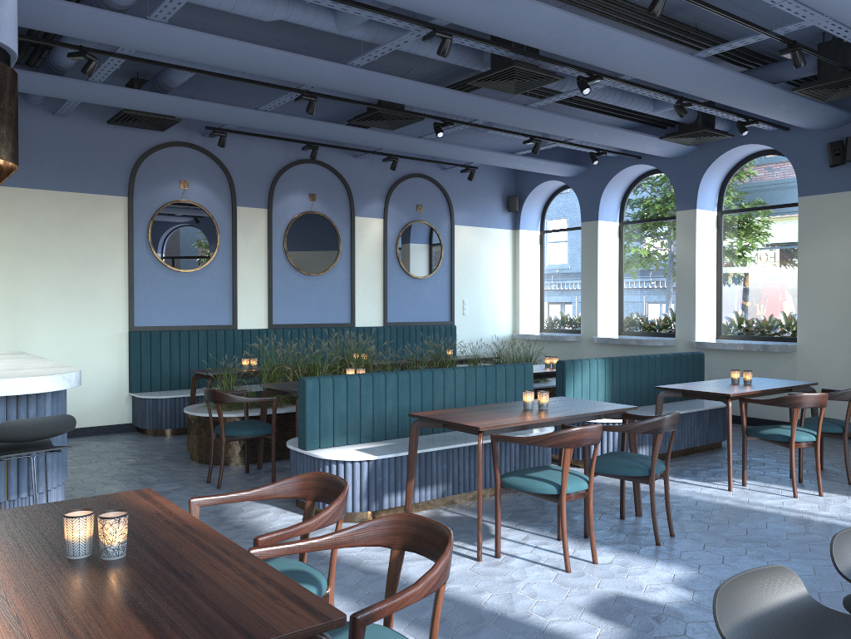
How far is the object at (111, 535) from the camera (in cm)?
202.2
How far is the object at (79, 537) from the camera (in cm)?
203.1
